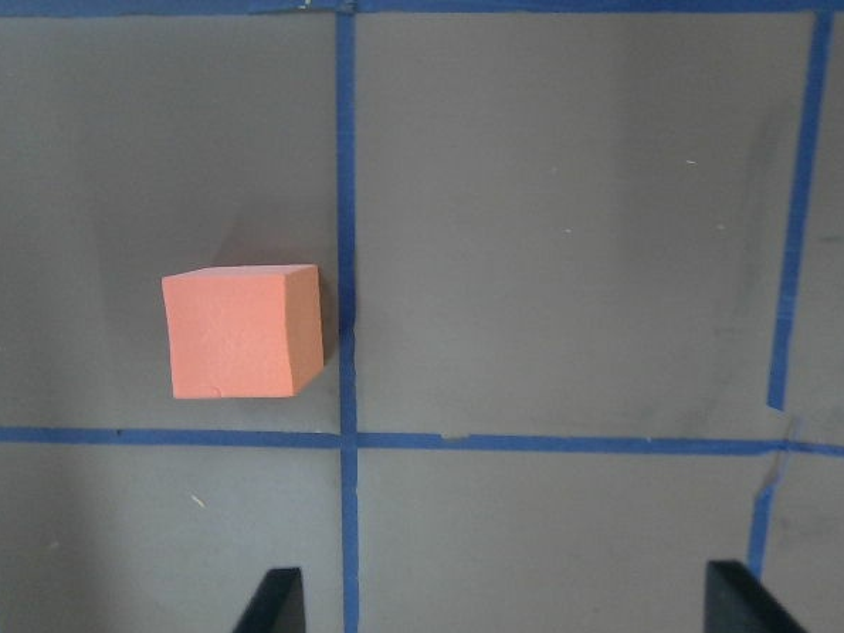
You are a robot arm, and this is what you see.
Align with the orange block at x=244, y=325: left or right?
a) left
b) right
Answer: a
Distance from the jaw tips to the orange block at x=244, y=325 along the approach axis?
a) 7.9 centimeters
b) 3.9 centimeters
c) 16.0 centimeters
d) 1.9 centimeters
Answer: c
